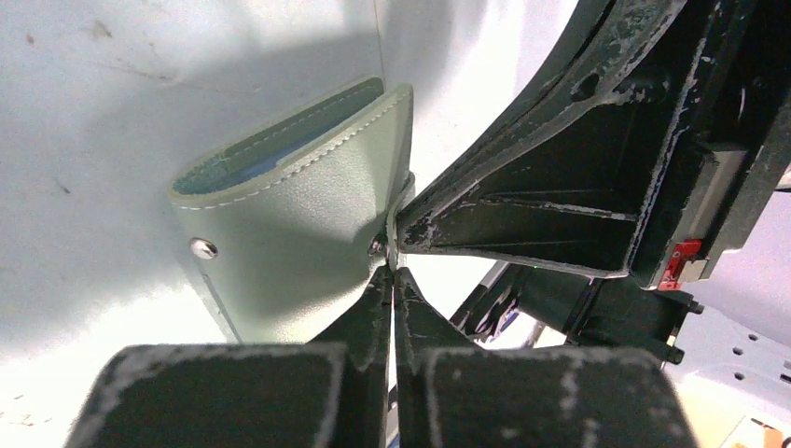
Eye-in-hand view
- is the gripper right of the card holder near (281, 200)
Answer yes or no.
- yes
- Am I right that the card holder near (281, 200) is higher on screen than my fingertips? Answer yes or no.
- yes
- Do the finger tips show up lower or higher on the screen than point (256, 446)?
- higher
